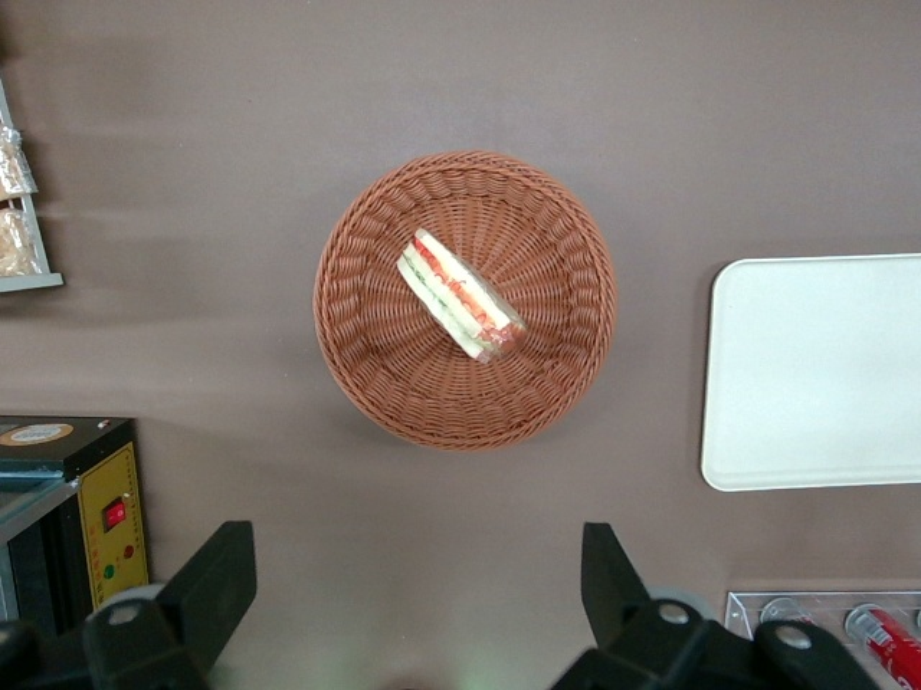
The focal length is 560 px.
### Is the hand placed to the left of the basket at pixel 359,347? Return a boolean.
false

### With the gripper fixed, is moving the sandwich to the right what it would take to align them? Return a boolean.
false

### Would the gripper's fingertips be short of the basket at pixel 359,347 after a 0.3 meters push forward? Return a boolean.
true

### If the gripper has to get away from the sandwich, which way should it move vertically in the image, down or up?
down

